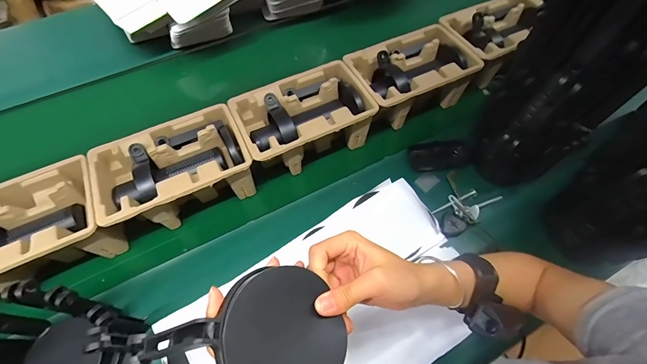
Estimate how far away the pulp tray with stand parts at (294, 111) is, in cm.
55.9
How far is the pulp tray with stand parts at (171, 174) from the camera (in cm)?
51.2
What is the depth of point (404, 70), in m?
0.56
